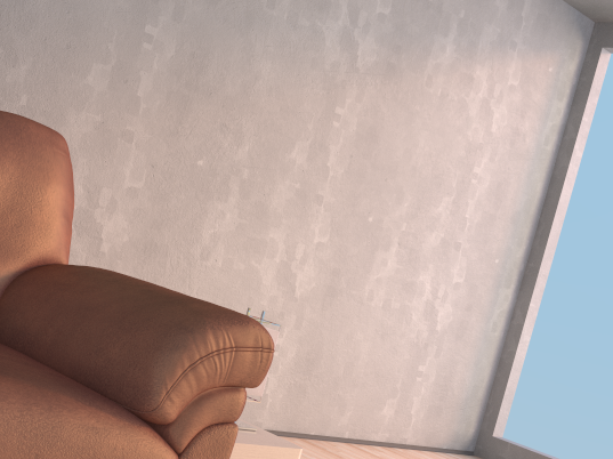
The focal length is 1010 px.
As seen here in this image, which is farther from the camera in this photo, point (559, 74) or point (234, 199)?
point (559, 74)

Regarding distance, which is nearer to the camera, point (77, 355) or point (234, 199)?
point (77, 355)

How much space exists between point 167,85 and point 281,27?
24.1 inches

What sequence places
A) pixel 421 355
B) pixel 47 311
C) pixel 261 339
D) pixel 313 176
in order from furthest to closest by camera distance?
pixel 421 355, pixel 313 176, pixel 47 311, pixel 261 339

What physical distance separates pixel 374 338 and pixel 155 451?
3128mm

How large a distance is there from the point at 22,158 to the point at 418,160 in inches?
110

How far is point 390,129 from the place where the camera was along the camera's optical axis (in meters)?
4.77

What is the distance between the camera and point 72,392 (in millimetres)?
1824

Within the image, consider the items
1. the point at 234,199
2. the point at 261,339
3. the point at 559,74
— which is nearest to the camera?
the point at 261,339

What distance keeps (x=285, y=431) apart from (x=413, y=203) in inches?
49.7

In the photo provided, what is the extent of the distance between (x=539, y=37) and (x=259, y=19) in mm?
1904

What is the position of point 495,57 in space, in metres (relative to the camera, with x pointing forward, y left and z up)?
(5.21, -0.94, 0.85)

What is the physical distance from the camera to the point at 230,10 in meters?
4.02

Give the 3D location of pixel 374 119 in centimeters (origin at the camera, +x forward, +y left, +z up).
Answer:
(468, -31, 50)

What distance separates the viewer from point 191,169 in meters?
4.01

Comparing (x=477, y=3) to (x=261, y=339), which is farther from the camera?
(x=477, y=3)

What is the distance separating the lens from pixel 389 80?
4710 millimetres

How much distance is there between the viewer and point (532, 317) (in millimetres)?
5668

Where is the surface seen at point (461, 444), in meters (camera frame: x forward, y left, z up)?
(5.57, -0.85, -1.19)

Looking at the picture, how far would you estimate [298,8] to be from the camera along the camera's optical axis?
14.0 feet

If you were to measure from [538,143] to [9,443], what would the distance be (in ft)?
14.4

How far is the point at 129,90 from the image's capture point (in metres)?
3.76

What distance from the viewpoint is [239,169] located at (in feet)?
13.7
